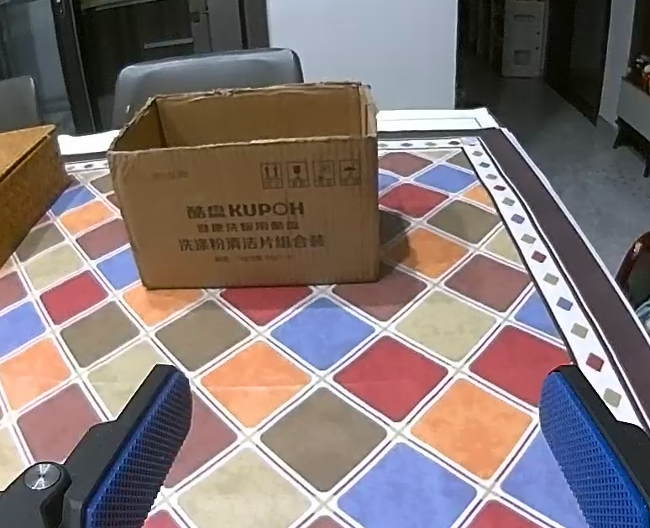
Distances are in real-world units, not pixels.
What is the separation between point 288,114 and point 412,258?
0.201 meters

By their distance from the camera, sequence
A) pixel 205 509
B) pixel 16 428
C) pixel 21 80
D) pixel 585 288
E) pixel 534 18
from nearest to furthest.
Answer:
pixel 205 509 → pixel 16 428 → pixel 585 288 → pixel 21 80 → pixel 534 18

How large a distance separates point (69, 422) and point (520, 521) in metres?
0.337

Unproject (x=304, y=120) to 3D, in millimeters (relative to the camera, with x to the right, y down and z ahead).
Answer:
(-23, -153, 539)

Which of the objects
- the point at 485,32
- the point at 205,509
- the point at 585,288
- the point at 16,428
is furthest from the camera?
the point at 485,32

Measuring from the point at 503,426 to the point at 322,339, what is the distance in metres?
0.166

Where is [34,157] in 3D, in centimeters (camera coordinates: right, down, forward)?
(-40.4, -13.8, 62.3)

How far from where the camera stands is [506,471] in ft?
1.028

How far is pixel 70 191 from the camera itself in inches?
27.82

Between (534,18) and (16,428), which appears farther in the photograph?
(534,18)

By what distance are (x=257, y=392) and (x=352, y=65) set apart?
4.526 ft

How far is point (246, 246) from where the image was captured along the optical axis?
18.34 inches

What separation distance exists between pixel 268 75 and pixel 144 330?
1.970 ft

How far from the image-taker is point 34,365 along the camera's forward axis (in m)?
0.419

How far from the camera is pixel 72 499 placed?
7.1 cm

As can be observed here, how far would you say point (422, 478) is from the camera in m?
0.318

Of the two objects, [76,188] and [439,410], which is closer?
[439,410]

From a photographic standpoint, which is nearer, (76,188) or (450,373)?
(450,373)

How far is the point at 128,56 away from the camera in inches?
132.84

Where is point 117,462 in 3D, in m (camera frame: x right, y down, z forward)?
(-0.036, 0.035, 0.081)

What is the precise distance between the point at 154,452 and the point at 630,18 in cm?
283.9

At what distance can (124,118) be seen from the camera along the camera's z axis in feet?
3.003

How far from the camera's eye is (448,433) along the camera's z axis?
13.56 inches
